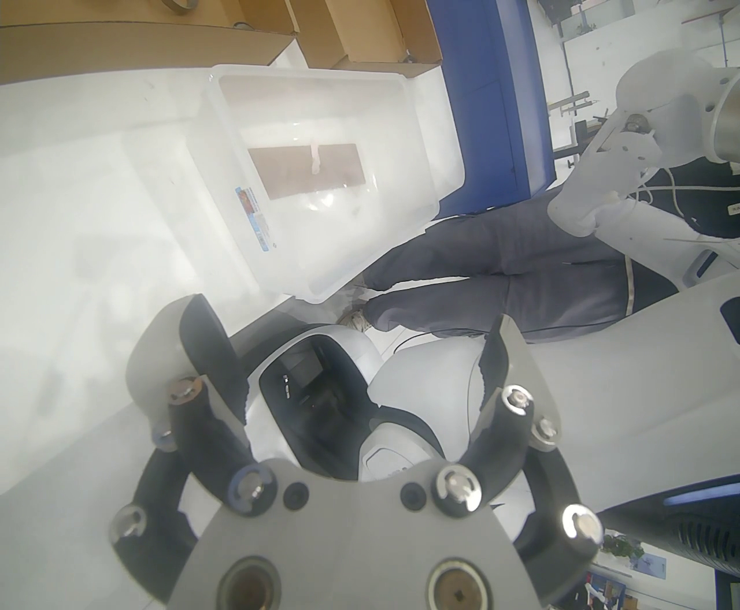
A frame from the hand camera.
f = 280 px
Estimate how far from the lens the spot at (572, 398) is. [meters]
~0.316 m
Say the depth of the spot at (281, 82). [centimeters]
~24.7 cm
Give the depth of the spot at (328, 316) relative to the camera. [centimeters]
~126.7 cm
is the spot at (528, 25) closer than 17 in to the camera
nope
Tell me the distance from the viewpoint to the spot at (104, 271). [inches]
~8.5 in
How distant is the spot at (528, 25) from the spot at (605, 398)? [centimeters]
~120.3 cm
